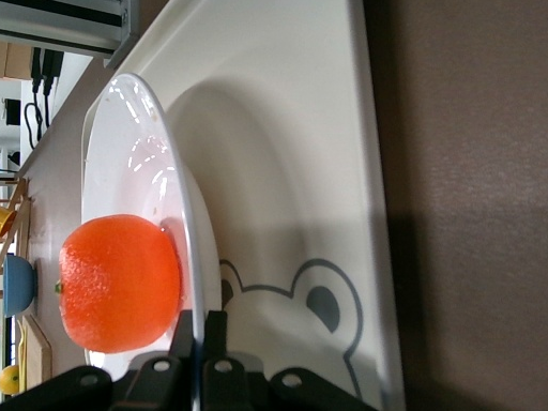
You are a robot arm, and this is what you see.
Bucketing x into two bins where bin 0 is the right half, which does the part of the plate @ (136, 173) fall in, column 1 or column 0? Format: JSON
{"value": "column 1"}

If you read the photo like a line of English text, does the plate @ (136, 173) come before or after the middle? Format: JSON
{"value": "before"}

